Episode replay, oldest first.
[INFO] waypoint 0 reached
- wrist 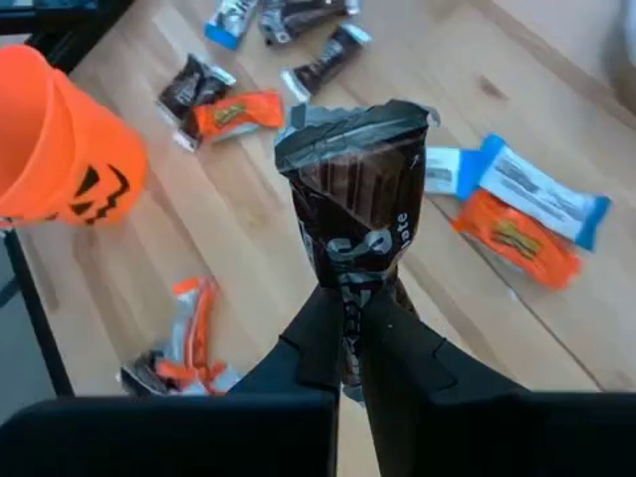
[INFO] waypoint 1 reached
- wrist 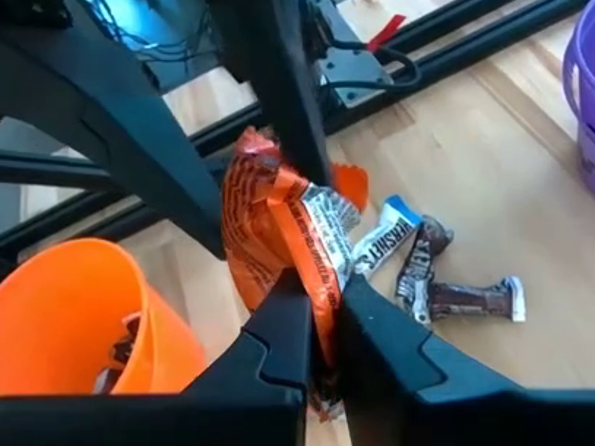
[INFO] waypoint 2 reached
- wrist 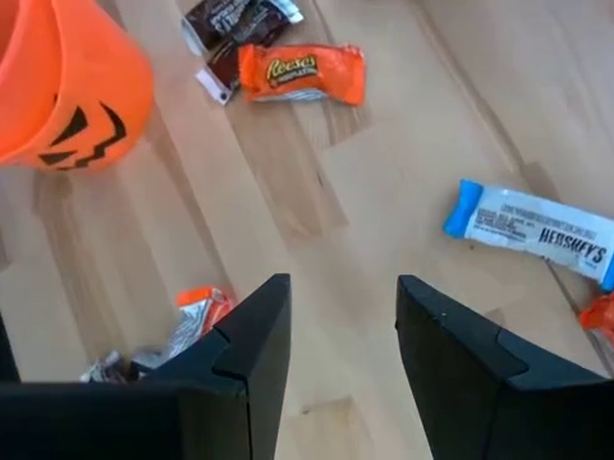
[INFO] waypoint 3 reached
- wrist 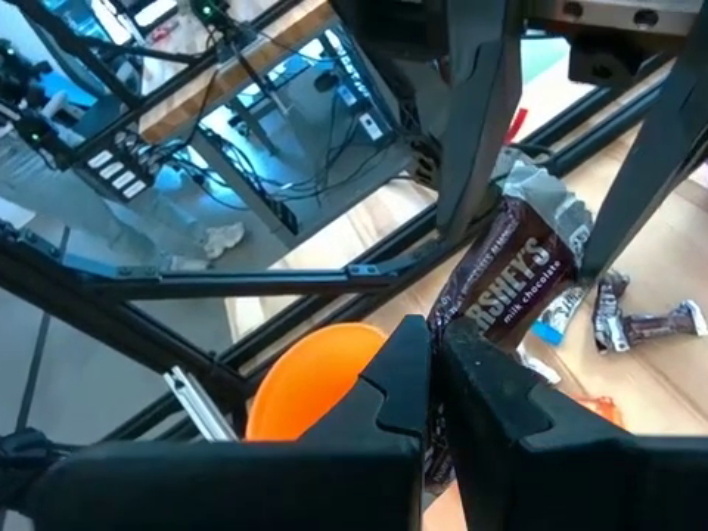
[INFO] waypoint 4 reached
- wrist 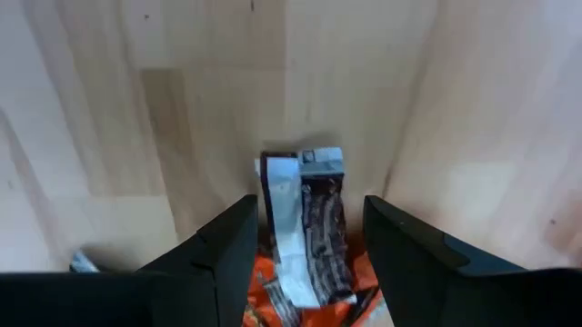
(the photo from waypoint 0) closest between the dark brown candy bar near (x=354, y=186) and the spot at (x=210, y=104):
The dark brown candy bar near (x=354, y=186).
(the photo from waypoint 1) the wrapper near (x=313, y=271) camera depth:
10 centimetres.
